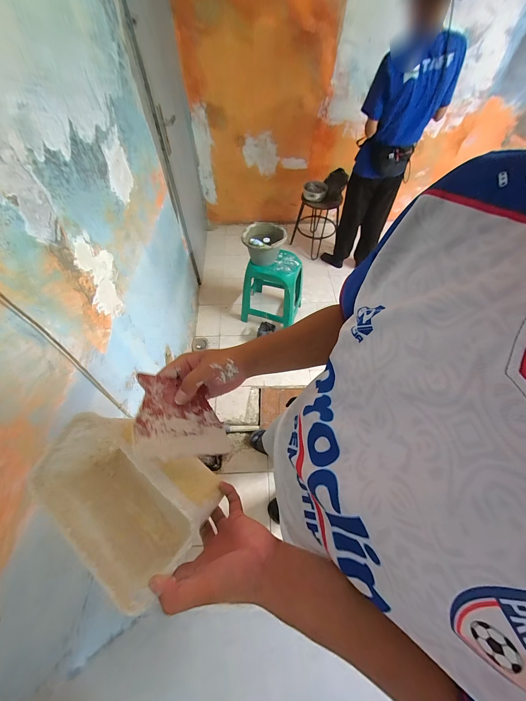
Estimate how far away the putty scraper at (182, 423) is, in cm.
32.3
